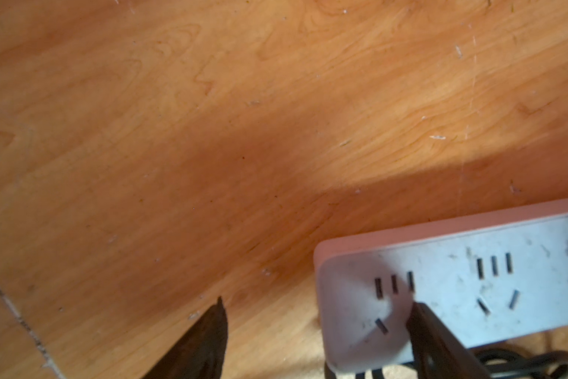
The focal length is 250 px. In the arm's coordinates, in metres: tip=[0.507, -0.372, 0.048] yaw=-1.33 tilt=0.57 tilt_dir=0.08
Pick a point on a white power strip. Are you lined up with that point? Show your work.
White power strip: at (519, 271)
Going straight down, the gripper lands at: (316, 316)
Gap right in the picture ≈ 0.080 m
Gap up in the picture ≈ 0.015 m
Picture right, in the arm's axes = (cos(yaw), sin(yaw)) = (cos(-1.33), sin(-1.33)) = (0.238, -0.971)
Picture up, in the arm's axes = (-sin(yaw), cos(yaw)) = (0.971, 0.238)
Move = gap right · picture right + gap up · picture up = 0.080 · (0.238, -0.971) + 0.015 · (0.971, 0.238) = (0.034, -0.074) m
Goal = tip + move = (0.507, -0.372) + (0.034, -0.074) = (0.541, -0.446) m
Length of the move = √(0.034² + (-0.074)²) = 0.081 m
Lined up (within 0.02 m)? 0.081 ≥ 0.02, so no
